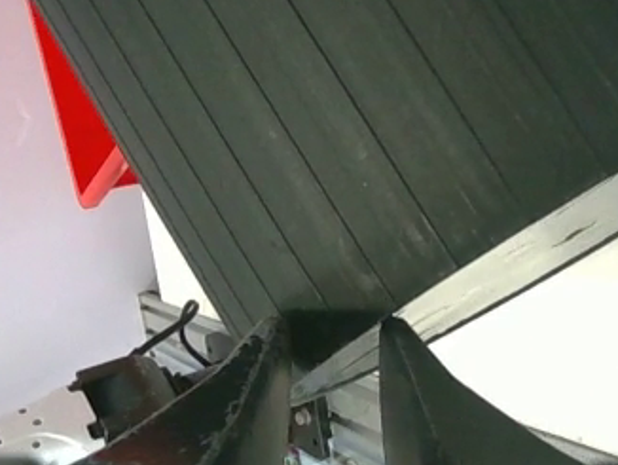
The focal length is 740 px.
- Has pixel 558,124 got more than 10 inches of space between it and the camera? Reply YES or NO.
- NO
- How far back from the lens is pixel 215,147?
- 6.3 inches
- Which has the larger distance to the camera, pixel 368,314 or pixel 594,76?
- Pixel 368,314
- From the camera's point of view, is pixel 188,67 more than 3 inches away? Reply YES or NO.
- YES
- Give me the depth of pixel 209,101.
- 6.3 inches
